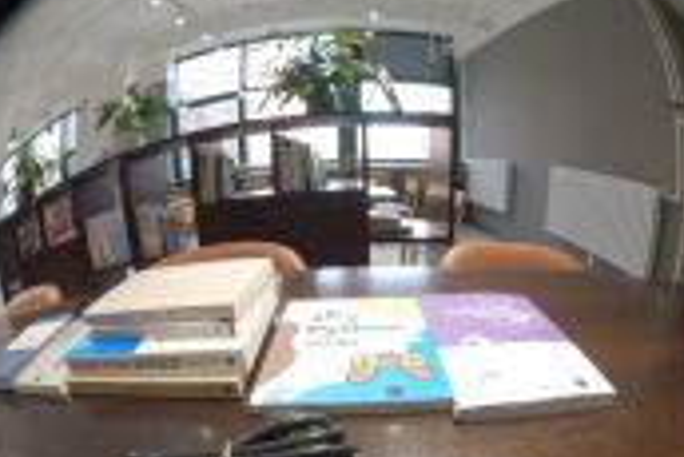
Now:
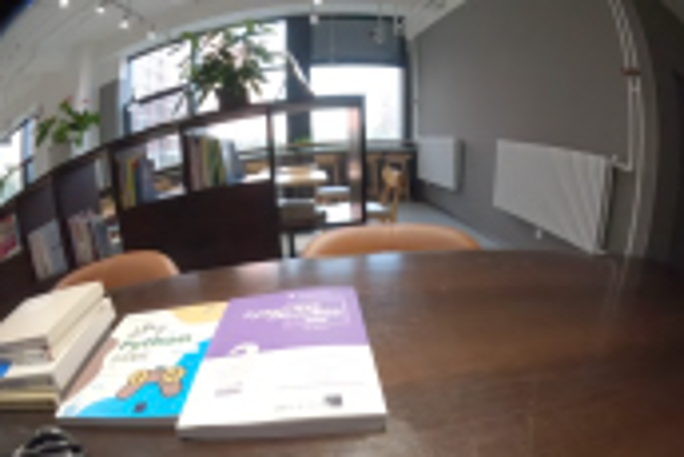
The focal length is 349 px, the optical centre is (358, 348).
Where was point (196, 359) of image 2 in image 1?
[428, 347]
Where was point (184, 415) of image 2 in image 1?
[458, 397]
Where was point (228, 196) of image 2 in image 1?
[320, 202]
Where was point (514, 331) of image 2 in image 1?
[648, 340]
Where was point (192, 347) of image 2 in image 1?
[412, 336]
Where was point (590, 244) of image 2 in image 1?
[641, 271]
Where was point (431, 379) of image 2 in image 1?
[620, 371]
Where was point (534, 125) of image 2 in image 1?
[586, 152]
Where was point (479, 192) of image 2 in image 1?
[530, 217]
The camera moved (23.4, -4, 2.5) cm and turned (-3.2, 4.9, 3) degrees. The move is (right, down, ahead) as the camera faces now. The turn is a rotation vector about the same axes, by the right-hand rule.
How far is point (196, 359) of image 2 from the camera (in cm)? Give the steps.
In image 1: (428, 347)
Lens distortion: too large to triangulate
Depth by eye: about 37.9 cm
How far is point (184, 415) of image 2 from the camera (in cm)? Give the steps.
In image 1: (458, 397)
Lens distortion: too large to triangulate
Depth by eye: about 29.8 cm
